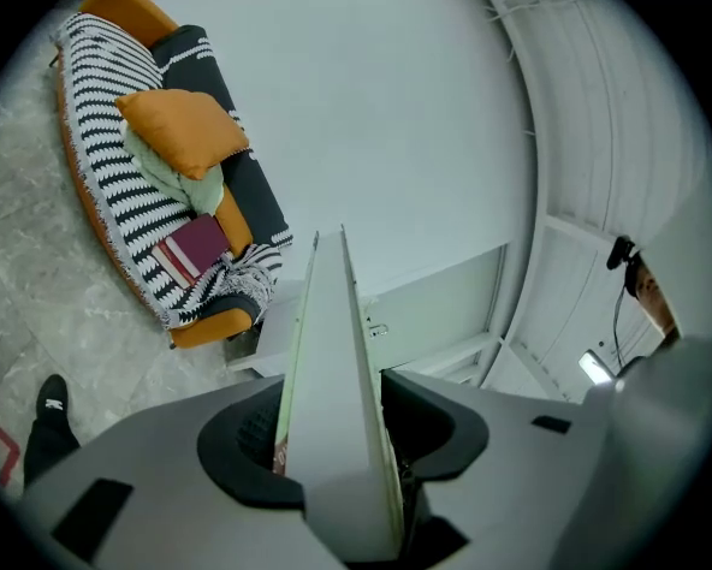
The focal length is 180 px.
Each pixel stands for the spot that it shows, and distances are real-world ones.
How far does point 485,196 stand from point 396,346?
180.7cm

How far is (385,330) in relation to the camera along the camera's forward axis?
1.476 m

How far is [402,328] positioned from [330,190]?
1.572m

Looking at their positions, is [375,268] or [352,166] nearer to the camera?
[352,166]

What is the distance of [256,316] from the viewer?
58.5 centimetres

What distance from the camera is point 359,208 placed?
107.4cm

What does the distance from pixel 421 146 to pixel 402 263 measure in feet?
2.664

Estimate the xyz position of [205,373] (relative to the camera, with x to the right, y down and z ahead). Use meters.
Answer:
(-0.808, 0.479, 0.732)

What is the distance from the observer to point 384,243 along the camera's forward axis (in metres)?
1.233

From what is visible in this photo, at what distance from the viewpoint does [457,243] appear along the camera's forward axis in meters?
1.346

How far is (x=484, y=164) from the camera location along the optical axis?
3.386 feet

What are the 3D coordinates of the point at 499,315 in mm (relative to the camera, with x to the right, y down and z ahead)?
(1957, 407, 2105)

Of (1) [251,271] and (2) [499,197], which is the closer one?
(1) [251,271]

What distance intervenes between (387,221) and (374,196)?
0.620 feet

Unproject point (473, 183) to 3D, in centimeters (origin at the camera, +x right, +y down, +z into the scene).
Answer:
(85.7, -73.6, 110.1)

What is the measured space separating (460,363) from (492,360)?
0.611 metres

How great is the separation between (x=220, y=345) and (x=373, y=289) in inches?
45.31

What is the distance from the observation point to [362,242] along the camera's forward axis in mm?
1194

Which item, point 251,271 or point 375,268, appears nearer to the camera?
point 251,271

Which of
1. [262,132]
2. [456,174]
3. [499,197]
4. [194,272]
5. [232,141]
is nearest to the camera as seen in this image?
[194,272]

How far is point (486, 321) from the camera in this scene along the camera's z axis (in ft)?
7.645

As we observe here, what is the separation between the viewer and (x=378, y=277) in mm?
1371

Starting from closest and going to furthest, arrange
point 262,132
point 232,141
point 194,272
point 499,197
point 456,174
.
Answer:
point 194,272
point 232,141
point 262,132
point 456,174
point 499,197
